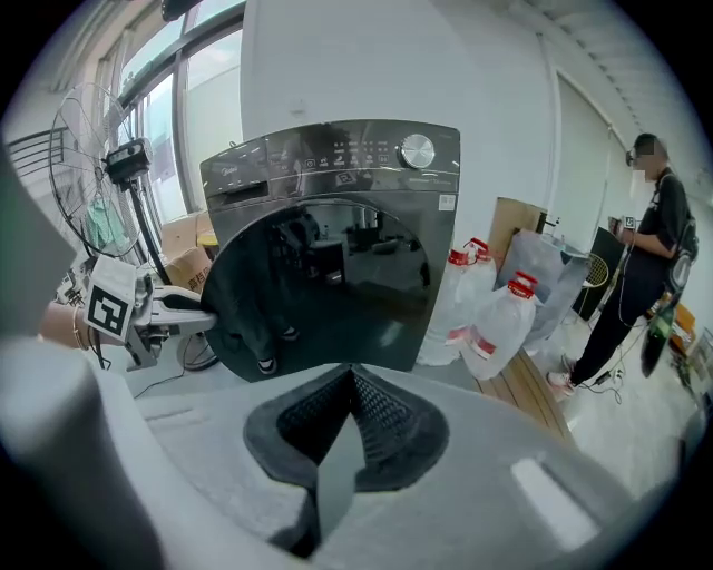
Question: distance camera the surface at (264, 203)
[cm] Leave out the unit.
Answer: 31.3

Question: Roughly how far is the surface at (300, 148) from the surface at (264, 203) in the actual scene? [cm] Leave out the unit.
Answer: 13.3

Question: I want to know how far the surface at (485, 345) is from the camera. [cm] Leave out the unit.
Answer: 60.9

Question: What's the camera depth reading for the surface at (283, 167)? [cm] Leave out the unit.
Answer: 27.4

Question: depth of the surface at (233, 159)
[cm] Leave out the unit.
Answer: 26.4

